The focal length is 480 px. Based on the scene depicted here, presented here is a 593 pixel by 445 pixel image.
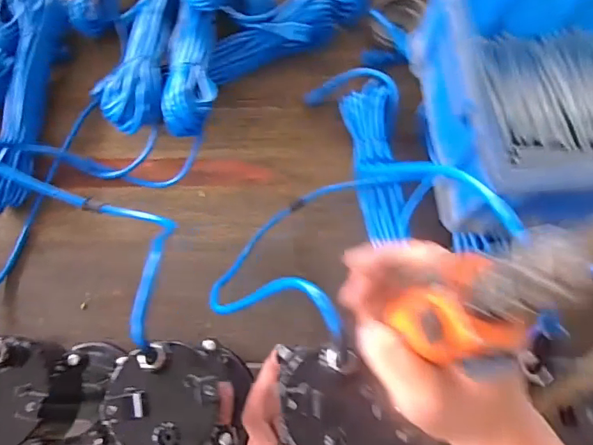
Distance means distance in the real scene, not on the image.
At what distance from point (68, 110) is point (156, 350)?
0.545 meters

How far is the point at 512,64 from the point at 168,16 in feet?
1.583

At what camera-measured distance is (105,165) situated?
0.640m

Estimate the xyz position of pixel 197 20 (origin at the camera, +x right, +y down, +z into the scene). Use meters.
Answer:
(-0.143, -0.290, 0.663)

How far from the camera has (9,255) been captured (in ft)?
1.969

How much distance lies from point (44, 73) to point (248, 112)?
0.315 meters

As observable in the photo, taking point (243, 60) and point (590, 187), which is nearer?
point (590, 187)

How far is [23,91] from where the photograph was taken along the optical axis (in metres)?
0.644

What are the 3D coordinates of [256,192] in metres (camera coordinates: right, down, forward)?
(-0.058, -0.042, 0.655)

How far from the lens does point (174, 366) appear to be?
0.369 metres

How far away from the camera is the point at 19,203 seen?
611 millimetres

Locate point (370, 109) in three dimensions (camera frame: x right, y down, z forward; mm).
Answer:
(95, -152, 651)

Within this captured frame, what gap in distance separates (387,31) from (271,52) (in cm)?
17.3

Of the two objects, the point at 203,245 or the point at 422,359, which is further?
the point at 203,245

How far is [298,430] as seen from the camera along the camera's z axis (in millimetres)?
349

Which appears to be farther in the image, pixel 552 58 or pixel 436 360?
pixel 552 58

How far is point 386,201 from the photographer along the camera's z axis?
2.027ft

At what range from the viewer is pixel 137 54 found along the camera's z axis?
2.004 feet

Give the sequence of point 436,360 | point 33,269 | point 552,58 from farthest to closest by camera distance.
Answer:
point 552,58 > point 33,269 > point 436,360

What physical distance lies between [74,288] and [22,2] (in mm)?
454

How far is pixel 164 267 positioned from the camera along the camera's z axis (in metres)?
0.592

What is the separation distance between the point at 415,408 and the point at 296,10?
62.1 centimetres

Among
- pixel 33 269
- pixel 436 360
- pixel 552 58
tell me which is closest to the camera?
pixel 436 360
